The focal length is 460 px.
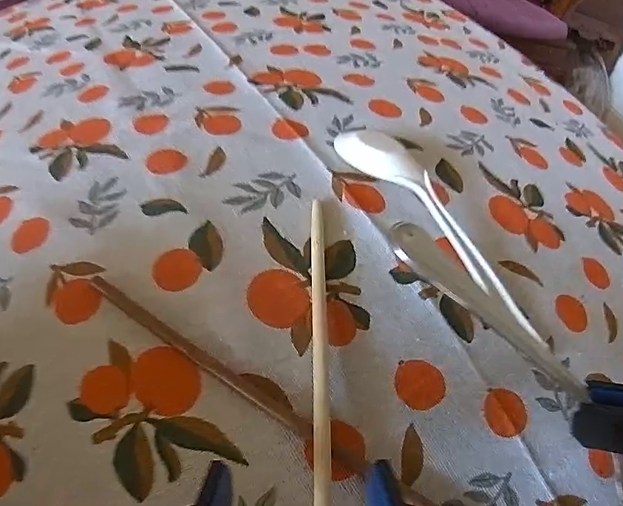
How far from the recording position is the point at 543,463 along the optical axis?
5.78 inches

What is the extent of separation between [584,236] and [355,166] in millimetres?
141

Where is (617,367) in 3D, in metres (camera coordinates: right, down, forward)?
(0.151, 0.047, 0.181)

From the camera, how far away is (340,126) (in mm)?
259

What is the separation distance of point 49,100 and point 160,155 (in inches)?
4.58

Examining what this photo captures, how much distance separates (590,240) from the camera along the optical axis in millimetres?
235

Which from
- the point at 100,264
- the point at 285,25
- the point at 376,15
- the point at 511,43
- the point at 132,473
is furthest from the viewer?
the point at 511,43

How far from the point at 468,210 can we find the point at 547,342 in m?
0.08

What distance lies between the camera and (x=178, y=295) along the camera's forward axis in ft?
0.57

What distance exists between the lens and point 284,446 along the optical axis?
141 millimetres

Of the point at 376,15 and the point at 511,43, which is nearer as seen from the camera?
the point at 376,15

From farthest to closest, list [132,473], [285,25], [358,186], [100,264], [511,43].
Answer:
[511,43] → [285,25] → [358,186] → [100,264] → [132,473]

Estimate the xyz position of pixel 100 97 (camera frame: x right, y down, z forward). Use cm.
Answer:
(-13.2, -10.7, 26.0)

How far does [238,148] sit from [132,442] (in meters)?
0.16

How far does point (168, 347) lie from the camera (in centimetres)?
15.8

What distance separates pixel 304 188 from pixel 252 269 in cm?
5.6

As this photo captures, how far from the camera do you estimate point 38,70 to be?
0.29m

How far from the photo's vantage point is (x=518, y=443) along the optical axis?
5.95 inches

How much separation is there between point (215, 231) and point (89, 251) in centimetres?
5.7

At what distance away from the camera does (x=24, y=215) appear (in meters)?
0.19

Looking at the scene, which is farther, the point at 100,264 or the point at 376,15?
the point at 376,15

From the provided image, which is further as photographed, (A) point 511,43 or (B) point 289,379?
(A) point 511,43

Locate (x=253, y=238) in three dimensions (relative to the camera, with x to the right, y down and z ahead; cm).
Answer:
(-2.5, -0.7, 19.6)
